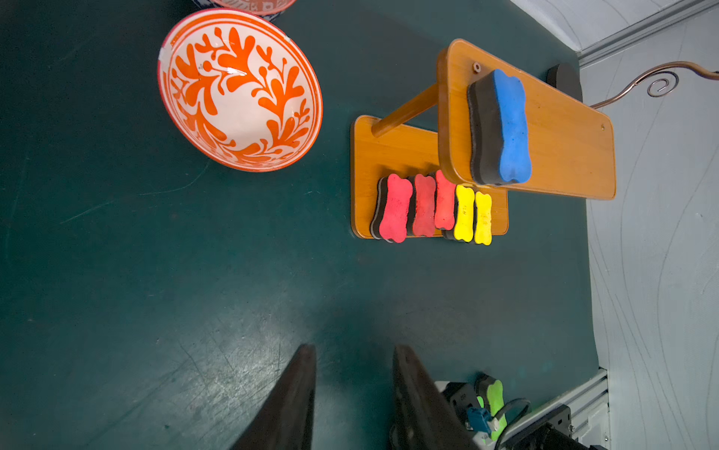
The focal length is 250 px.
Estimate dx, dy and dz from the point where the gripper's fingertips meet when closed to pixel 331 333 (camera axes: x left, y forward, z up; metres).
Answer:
(0.025, 0.176, -0.066)

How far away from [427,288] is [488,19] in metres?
0.451

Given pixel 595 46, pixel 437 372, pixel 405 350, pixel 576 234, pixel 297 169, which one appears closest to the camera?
pixel 405 350

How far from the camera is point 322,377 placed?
263 mm

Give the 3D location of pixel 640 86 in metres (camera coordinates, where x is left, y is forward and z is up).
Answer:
(-0.630, 0.552, 0.269)

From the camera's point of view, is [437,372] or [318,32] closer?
[318,32]

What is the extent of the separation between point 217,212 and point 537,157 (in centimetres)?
28.6

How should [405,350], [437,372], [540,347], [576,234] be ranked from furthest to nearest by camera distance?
[576,234] → [540,347] → [437,372] → [405,350]

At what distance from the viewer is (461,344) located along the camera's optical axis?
1.200 feet

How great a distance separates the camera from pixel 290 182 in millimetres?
258

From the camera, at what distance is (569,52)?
60.4 centimetres

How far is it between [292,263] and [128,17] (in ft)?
0.764

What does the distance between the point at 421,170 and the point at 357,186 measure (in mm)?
100

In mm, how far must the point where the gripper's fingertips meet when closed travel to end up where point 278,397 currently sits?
35

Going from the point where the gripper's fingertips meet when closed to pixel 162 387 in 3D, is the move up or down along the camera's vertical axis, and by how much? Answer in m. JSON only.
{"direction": "down", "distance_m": 0.076}

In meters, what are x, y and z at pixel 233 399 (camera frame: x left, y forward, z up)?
(0.108, 0.223, -0.151)

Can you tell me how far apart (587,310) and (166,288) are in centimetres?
78.4

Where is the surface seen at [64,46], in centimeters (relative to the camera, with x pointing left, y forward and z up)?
(21.2, 18.2, 11.7)

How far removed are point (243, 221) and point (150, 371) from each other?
0.128 m

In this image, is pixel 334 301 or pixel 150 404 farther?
pixel 334 301

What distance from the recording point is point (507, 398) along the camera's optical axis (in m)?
0.412

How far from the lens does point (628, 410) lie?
1.835 ft

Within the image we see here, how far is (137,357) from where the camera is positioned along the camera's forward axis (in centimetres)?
19.4

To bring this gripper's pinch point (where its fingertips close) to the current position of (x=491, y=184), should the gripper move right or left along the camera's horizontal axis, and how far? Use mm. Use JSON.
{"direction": "right", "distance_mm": 93}

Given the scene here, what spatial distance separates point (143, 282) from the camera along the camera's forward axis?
19.7cm

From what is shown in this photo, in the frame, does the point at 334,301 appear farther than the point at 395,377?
Yes

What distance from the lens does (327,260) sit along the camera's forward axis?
273 mm
